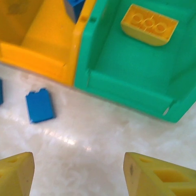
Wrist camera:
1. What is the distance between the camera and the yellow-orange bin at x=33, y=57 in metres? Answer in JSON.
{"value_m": 0.193}
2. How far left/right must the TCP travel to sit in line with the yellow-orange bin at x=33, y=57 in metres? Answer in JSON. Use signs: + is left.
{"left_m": 0.054}
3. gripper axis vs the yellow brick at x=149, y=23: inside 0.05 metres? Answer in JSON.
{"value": false}
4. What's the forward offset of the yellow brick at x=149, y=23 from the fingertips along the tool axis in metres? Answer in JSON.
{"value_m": 0.161}
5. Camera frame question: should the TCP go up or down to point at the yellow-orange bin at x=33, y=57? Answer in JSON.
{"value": "up"}
